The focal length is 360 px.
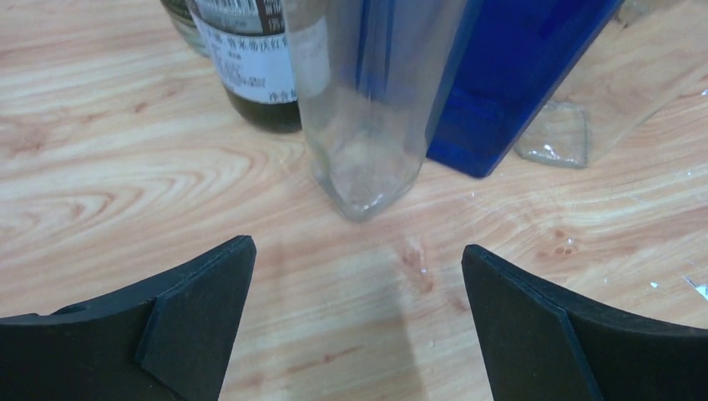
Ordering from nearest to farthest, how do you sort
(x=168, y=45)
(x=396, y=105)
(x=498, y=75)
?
(x=396, y=105), (x=498, y=75), (x=168, y=45)

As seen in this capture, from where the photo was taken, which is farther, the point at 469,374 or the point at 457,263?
the point at 457,263

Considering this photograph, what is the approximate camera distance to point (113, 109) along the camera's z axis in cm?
24.1

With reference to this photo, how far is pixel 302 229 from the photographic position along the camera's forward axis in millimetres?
212

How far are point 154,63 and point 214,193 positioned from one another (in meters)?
0.120

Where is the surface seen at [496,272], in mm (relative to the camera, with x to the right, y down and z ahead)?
(44, 22, 115)

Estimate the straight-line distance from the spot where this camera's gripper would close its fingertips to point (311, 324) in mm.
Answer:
67

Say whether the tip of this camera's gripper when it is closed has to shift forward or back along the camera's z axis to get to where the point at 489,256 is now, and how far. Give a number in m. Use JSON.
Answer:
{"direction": "back", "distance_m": 0.023}

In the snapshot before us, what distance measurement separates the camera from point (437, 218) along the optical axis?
0.718ft

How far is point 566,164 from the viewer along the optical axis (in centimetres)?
23.8

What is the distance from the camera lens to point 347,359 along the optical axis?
0.185 metres

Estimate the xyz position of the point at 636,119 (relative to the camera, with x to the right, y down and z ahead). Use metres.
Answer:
(0.198, -0.060, 0.255)

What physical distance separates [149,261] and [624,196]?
292 mm

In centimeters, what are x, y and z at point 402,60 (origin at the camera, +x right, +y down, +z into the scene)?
(1.4, -4.6, 11.4)

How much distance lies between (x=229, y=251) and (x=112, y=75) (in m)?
0.213

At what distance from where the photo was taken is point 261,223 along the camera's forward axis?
0.699 feet

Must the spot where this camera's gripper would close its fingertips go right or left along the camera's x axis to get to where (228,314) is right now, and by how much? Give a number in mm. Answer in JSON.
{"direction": "left", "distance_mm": 44}

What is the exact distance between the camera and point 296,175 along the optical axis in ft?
0.743

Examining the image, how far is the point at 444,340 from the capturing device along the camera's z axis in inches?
7.50

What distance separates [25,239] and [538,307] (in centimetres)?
26.2

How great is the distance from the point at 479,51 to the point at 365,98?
57 mm

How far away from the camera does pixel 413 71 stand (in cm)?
12.0

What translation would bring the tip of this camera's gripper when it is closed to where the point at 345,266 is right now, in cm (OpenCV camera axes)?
(-0.8, 1.7, 5.5)

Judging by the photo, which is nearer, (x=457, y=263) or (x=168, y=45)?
(x=457, y=263)

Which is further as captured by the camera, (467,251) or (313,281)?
(313,281)

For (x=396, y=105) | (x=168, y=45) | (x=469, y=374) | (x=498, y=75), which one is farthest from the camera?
(x=168, y=45)

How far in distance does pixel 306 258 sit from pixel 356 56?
0.124 metres
